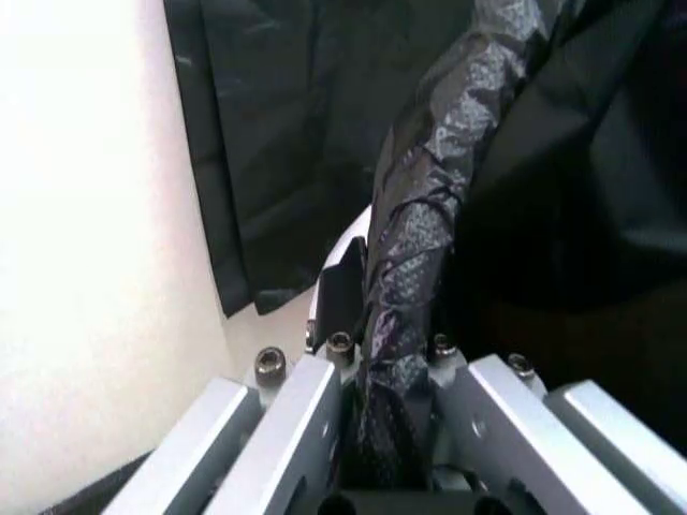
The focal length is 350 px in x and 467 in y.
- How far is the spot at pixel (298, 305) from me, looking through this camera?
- 449 mm
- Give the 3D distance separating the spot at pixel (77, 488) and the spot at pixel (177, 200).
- 277 mm
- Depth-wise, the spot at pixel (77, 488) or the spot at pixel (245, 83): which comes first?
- the spot at pixel (245, 83)
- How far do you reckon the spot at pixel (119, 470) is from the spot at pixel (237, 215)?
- 282 mm
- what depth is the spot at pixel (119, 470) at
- 394 mm
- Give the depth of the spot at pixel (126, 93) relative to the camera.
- 248 mm
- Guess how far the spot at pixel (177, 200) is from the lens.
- 302 mm
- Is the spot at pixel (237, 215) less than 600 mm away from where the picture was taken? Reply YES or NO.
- YES
